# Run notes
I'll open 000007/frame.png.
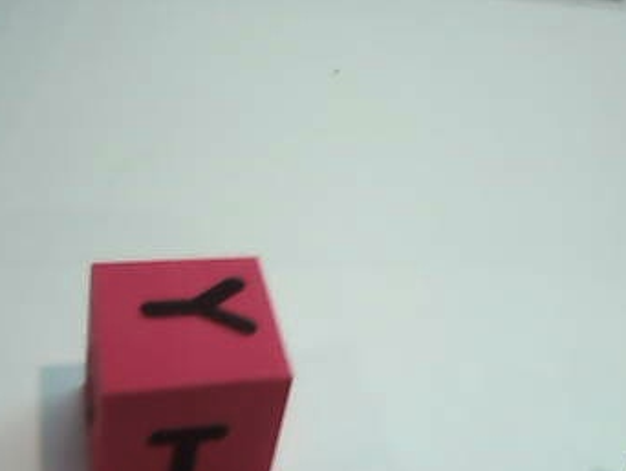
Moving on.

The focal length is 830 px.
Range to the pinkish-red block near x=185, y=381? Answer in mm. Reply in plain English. It's roughly 216 millimetres from the lens.
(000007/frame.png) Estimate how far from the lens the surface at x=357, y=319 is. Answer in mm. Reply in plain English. 321 millimetres, roughly.
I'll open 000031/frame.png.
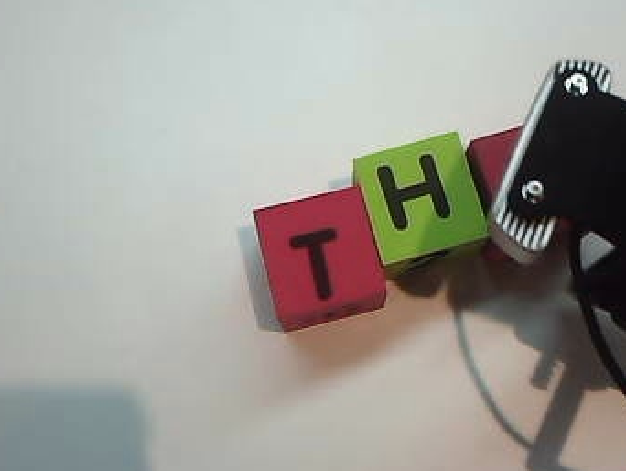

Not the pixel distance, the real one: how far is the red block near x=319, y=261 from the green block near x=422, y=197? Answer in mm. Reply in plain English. Best guess: 54 millimetres.
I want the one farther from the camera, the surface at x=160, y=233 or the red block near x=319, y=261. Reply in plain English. The surface at x=160, y=233 is further away.
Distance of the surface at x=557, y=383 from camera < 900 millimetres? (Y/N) Y
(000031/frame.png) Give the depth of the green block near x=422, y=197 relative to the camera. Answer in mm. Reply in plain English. Around 371 millimetres.
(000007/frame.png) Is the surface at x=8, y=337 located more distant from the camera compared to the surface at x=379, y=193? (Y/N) N
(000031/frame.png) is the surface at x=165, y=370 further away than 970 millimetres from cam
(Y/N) N
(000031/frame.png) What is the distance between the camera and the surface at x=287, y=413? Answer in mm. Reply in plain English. Estimated at 401 millimetres.
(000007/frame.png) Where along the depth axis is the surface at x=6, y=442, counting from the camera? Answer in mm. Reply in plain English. It's about 253 millimetres away.
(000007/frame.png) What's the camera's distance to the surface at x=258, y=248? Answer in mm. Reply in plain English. Looks like 346 millimetres.
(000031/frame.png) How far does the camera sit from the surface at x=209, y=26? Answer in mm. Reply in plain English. Maybe 448 millimetres.
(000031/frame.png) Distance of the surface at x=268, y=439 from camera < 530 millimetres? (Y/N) Y
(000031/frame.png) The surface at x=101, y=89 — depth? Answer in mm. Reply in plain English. I'd say 443 millimetres.
